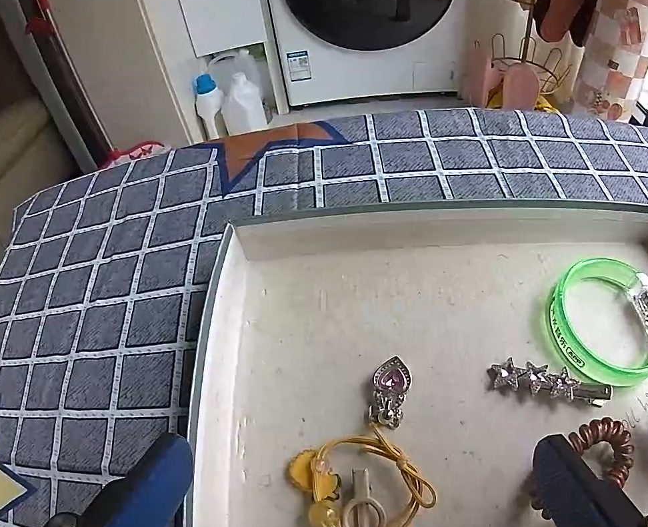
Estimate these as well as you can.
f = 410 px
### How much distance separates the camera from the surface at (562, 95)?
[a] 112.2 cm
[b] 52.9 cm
[a]

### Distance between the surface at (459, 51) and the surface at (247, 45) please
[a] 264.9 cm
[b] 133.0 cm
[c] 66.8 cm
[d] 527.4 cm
[c]

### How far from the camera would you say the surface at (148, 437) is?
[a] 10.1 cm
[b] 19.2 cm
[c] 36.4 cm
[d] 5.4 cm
[b]

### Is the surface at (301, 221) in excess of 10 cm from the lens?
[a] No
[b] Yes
[b]

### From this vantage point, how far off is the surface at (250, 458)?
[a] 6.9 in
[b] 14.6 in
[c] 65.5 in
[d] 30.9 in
[a]

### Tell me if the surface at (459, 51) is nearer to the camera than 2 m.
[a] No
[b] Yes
[b]

